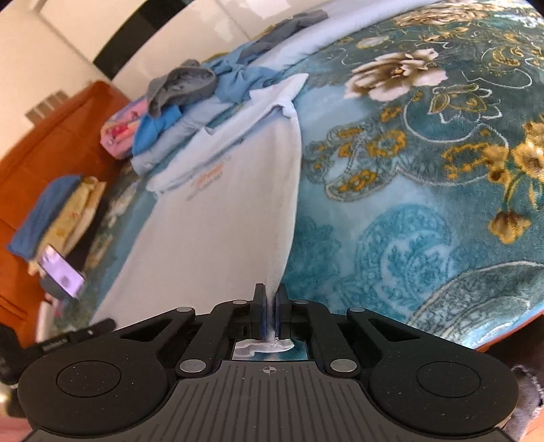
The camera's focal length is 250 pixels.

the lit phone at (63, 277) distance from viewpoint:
0.534 metres.
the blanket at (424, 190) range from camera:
0.156 metres.
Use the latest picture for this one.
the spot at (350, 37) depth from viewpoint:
0.432 metres.
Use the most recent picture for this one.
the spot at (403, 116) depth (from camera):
0.203 metres.
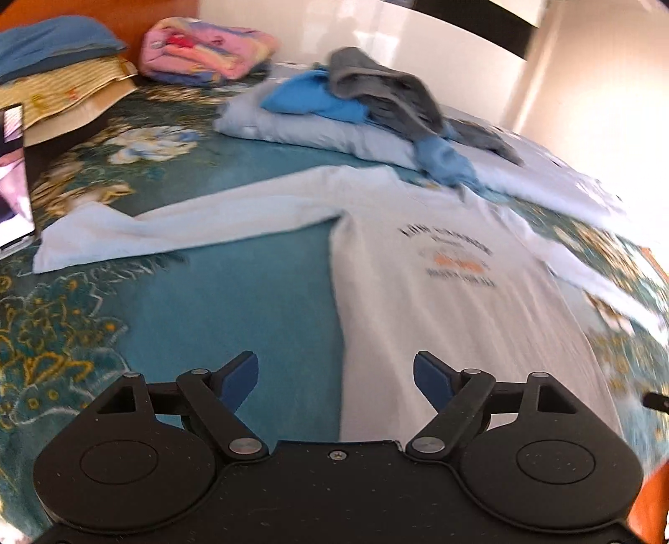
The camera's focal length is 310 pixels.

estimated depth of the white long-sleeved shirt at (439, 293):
0.303 metres.
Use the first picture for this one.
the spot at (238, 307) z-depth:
0.095 metres.
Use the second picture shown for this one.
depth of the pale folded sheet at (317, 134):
0.511 metres.
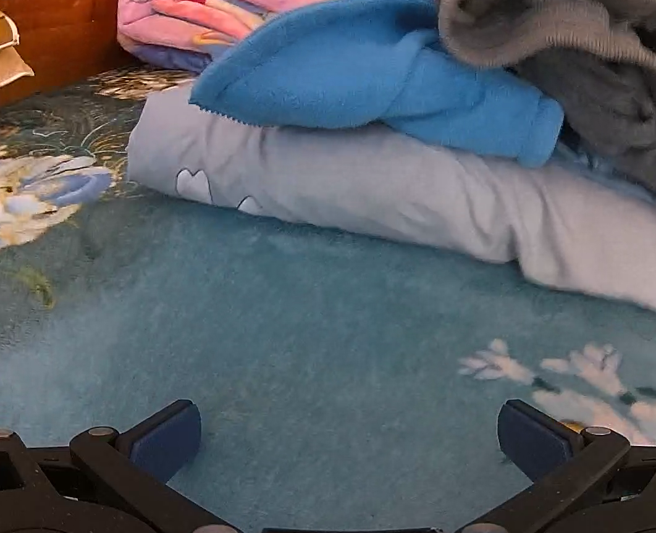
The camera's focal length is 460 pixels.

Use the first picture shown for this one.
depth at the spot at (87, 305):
0.462 metres.
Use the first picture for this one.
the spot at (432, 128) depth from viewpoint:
0.175 metres.
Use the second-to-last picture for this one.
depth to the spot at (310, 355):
0.221 metres.
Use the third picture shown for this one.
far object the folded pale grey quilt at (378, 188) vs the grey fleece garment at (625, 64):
The folded pale grey quilt.
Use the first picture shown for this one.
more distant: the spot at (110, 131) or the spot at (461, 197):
The spot at (110, 131).
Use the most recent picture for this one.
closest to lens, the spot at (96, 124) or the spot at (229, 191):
The spot at (229, 191).
